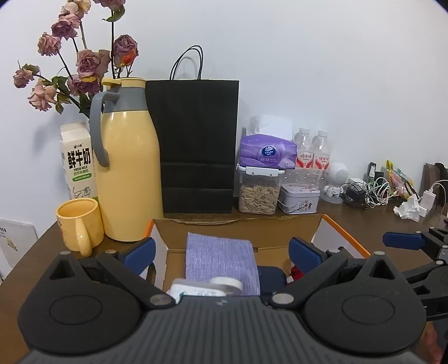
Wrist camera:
Input: Along its longest axis, how long is the tissue pack? Tell me briefly.
Output: 0.135 m.
Input: Work out how far the purple cloth located at [212, 257] is from the tissue pack located at [263, 151]. Tell me briefly.
Output: About 0.293 m, straight-line.
Input: What's the distance to the purple cloth located at [212, 257] from the camera position? Tell me briefly.
Output: 0.266 m, roughly.
Input: depth from camera for the tissue pack
Tell me briefly.
Output: Maybe 0.474 m.
